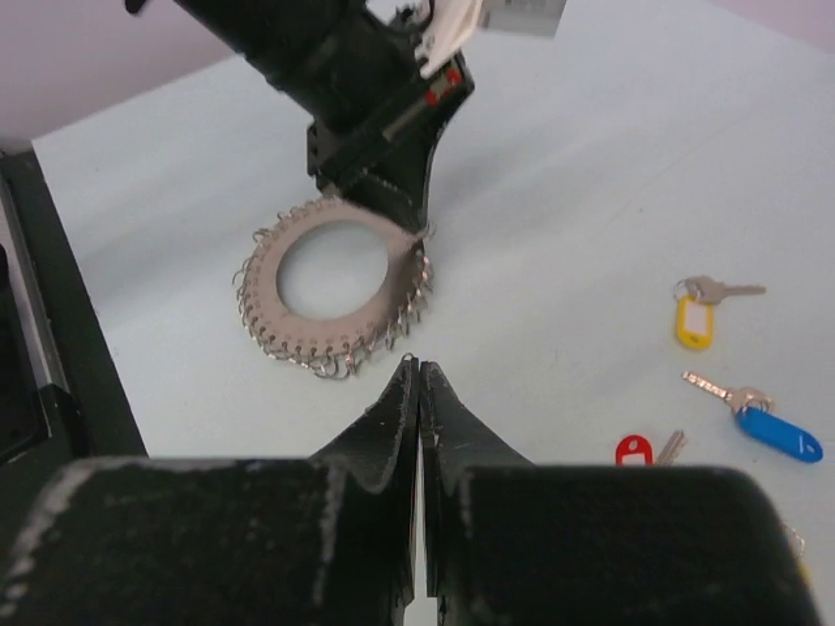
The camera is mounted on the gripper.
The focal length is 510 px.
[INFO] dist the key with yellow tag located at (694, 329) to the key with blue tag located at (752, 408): 6.0 centimeters
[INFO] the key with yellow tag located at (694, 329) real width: 2.4 centimeters
